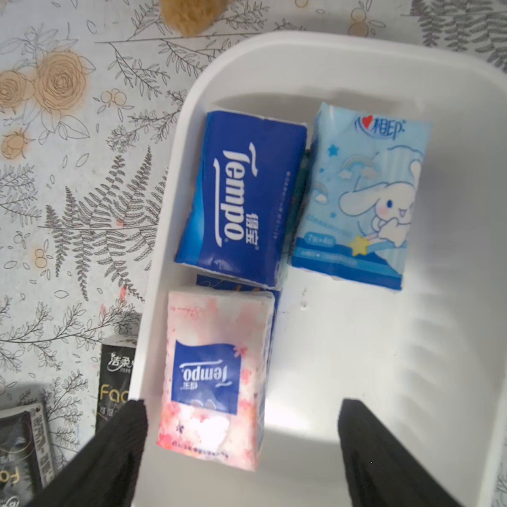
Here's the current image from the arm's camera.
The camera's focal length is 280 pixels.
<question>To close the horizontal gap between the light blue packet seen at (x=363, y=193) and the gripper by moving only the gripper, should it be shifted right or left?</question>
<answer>right</answer>
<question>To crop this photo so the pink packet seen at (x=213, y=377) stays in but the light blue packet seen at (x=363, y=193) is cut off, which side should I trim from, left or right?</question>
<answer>right</answer>
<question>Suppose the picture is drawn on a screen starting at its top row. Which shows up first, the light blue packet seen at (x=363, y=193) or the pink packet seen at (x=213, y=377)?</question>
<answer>the light blue packet</answer>
